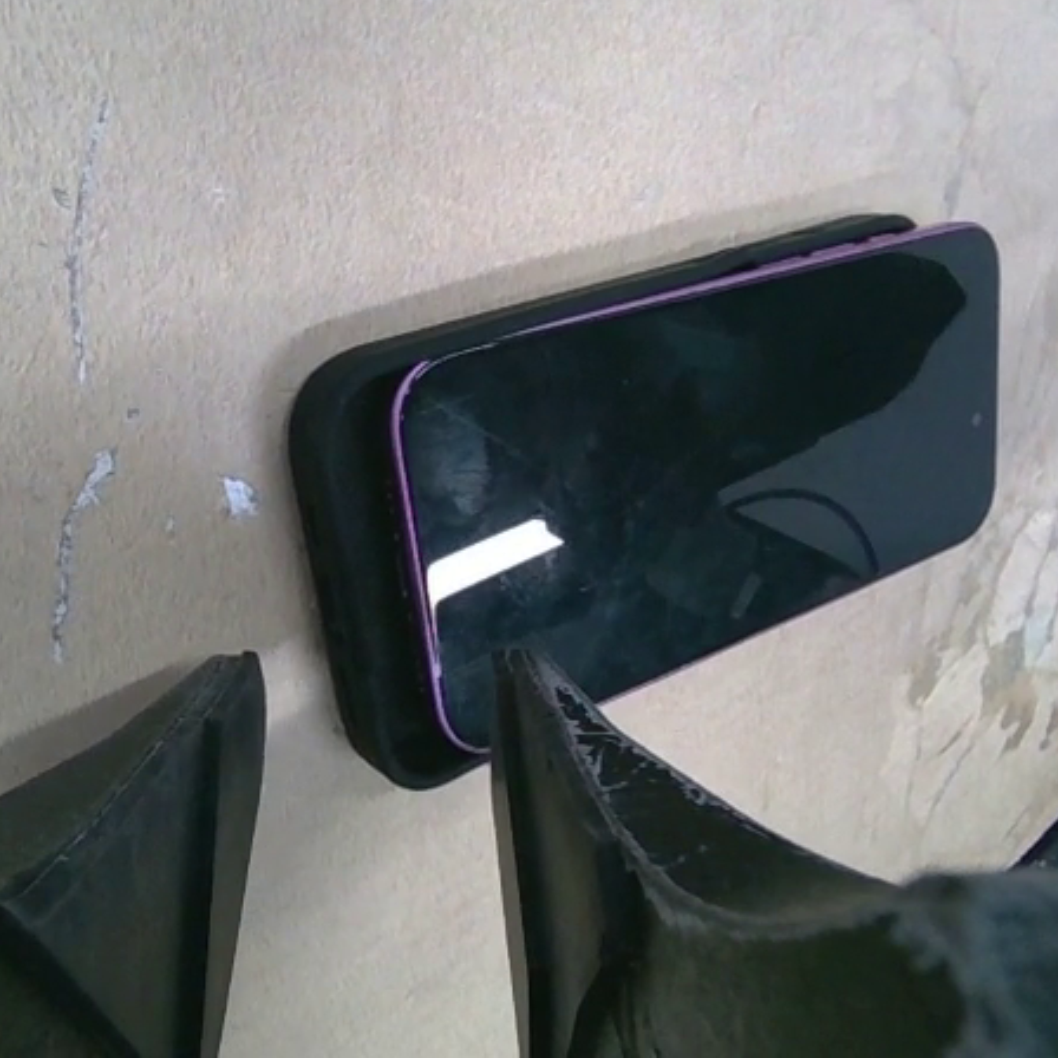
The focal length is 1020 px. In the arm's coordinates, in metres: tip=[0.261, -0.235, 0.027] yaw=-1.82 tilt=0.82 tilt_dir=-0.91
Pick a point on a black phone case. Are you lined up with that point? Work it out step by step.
Black phone case: pixel (338, 430)
Going straight down, the gripper lands at: (326, 638)
Offset right in the image ≈ 0.001 m
Offset up in the image ≈ 0.033 m
Image right, in the arm's axes = (cos(yaw), sin(yaw)) = (cos(-1.82), sin(-1.82)) = (-0.247, -0.969)
Image up, in the arm's axes = (-sin(yaw), cos(yaw)) = (0.969, -0.247)
Move = offset right × image right + offset up × image up = 0.001 × (-0.247, -0.969) + 0.033 × (0.969, -0.247) = (0.032, -0.009) m
New position = tip + move = (0.261, -0.235) + (0.032, -0.009) = (0.293, -0.244) m
Length of the move = √(0.032² + (-0.009)²) = 0.033 m
Lined up (within 0.02 m)? 0.033 ≥ 0.02, so no
